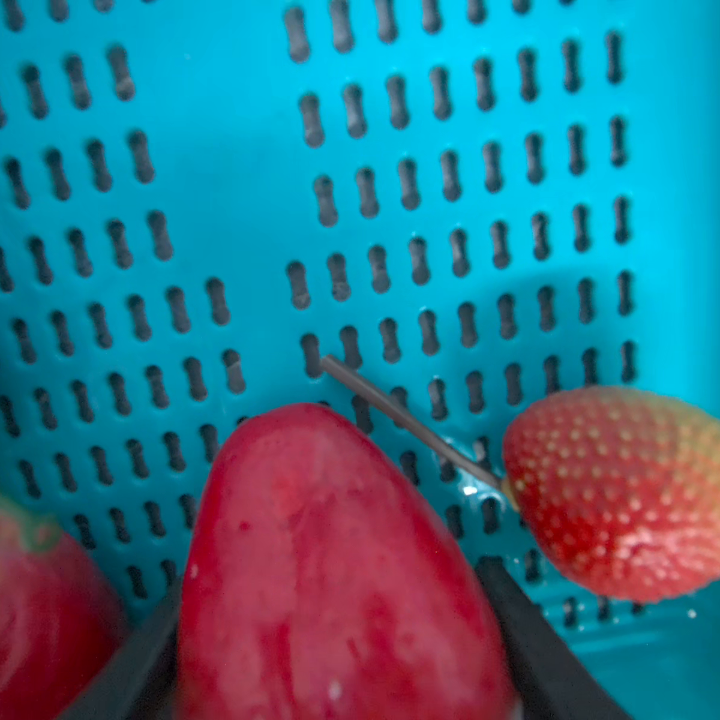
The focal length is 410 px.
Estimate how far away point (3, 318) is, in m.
0.09
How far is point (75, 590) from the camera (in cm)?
7.9
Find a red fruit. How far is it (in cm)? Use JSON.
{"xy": [338, 618], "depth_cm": 5.7}
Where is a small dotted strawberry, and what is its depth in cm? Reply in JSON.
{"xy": [638, 488], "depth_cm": 6.5}
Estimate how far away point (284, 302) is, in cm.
8.9
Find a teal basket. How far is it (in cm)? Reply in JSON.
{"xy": [510, 201], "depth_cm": 8.5}
